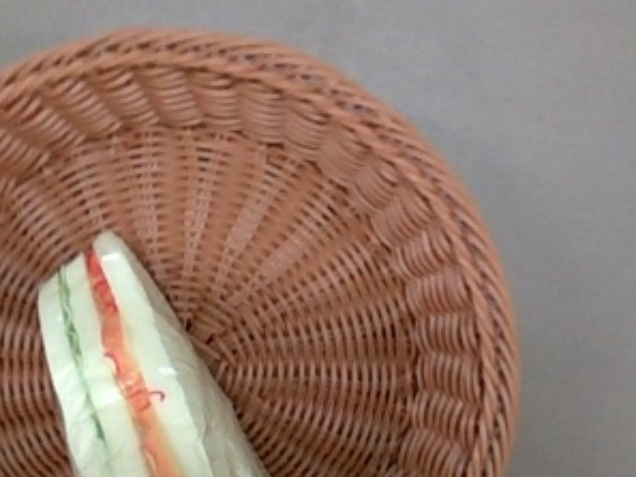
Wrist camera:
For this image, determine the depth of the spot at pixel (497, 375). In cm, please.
approx. 34.7 centimeters
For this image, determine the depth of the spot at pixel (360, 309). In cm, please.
approx. 38.4 centimeters
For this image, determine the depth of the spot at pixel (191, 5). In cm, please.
approx. 38.6 centimeters
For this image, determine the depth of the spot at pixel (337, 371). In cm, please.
approx. 38.7 centimeters
